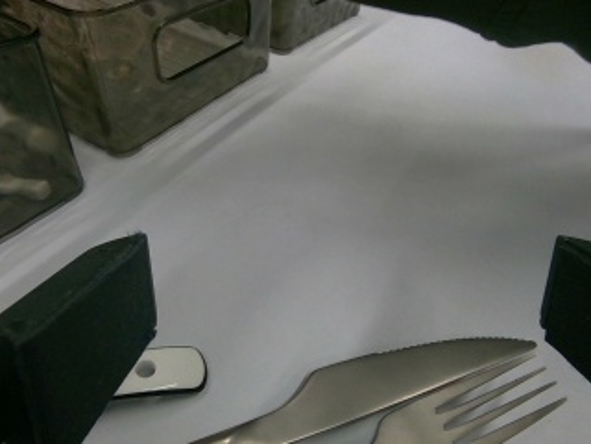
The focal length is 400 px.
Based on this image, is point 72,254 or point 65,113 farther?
point 65,113

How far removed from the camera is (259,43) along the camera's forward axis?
285 millimetres

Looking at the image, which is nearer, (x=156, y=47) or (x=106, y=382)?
(x=106, y=382)

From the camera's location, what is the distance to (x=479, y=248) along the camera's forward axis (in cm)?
20.2

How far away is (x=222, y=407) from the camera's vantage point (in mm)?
139

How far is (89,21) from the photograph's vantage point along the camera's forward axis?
171 millimetres

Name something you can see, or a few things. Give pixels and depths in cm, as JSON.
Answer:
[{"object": "fork", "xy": [490, 407], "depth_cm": 14.5}, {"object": "steel knife", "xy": [383, 383], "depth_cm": 14.7}]

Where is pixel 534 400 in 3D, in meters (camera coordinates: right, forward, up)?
(0.092, 0.149, -0.068)

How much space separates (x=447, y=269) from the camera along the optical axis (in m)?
0.191

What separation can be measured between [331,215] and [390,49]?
0.773 feet

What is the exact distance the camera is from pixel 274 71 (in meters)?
0.314

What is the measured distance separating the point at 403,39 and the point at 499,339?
0.323 meters

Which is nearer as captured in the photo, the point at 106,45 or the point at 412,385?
the point at 412,385

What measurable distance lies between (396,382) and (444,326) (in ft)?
0.120

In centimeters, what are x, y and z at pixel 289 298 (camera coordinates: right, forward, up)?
(-0.2, 17.2, -3.3)

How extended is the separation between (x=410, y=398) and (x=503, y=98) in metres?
0.277

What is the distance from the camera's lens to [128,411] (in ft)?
0.444

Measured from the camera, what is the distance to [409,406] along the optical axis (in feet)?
0.467
